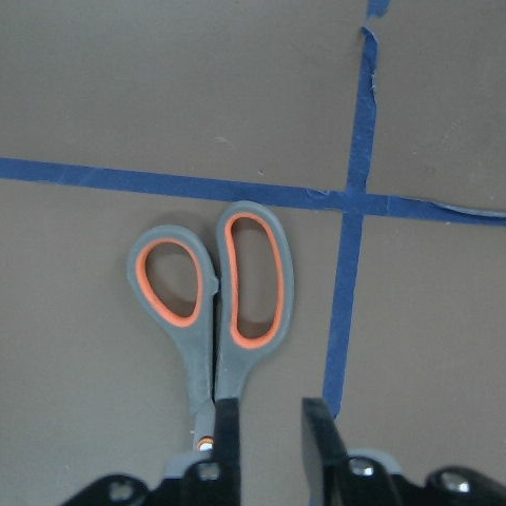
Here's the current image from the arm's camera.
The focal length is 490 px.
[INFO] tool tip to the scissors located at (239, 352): 8.0 centimeters
